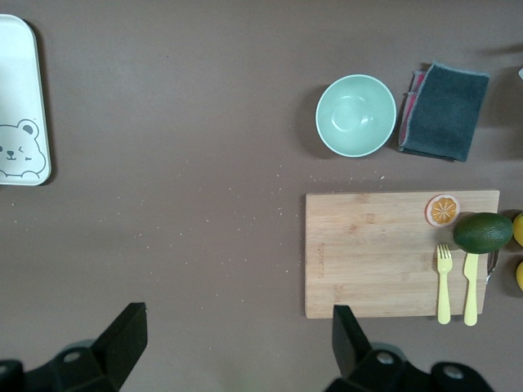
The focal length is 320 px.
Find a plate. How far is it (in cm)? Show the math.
Position in the image: (24, 146)
Edge pixels: (25, 23), (25, 184)
Size in the image = 184 - 23 = 161 px
Real size ≈ 26.0 cm
Distance = focal length · real size / size in the image = 320 · 26.0 / 161 = 51.7 cm
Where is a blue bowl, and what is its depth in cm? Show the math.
Position in the image: (356, 106)
Edge pixels: (355, 74), (355, 156)
Size in the image = 156 - 74 = 82 px
Real size ≈ 11.9 cm
Distance = focal length · real size / size in the image = 320 · 11.9 / 82 = 46.4 cm
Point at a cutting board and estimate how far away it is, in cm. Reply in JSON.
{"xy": [371, 242], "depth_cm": 55.4}
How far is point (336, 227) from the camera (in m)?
0.549
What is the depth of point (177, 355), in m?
0.631
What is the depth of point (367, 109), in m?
0.498
